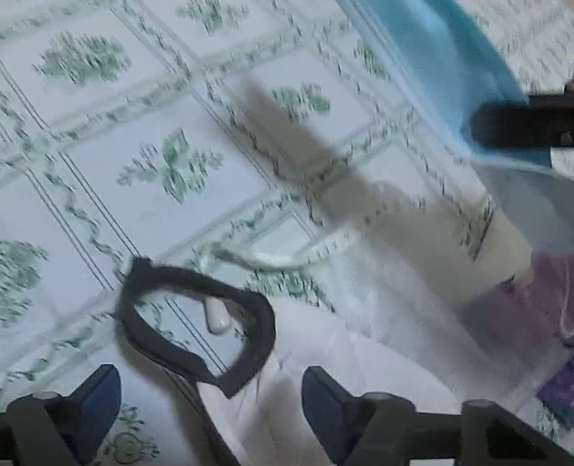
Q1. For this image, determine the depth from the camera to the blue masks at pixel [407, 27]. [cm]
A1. 16.0 centimetres

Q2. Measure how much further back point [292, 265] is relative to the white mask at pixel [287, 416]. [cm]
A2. 5.6 centimetres

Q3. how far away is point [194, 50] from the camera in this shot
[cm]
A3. 26.5 centimetres

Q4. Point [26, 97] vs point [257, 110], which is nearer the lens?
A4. point [26, 97]

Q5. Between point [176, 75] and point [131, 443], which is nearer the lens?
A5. point [131, 443]

